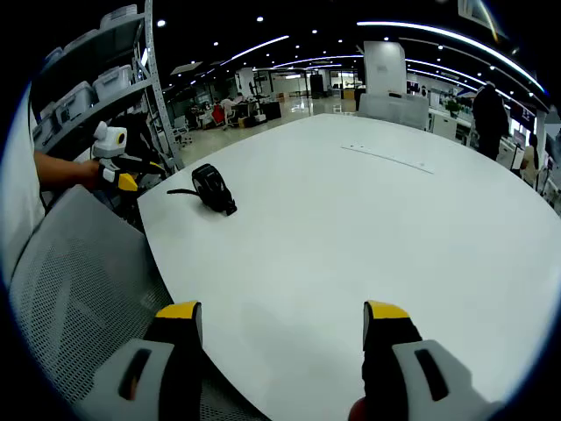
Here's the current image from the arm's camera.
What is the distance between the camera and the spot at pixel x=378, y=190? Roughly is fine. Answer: About 33 cm
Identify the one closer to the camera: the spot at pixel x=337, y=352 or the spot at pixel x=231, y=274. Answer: The spot at pixel x=337, y=352
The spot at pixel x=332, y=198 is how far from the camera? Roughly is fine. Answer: About 33 cm
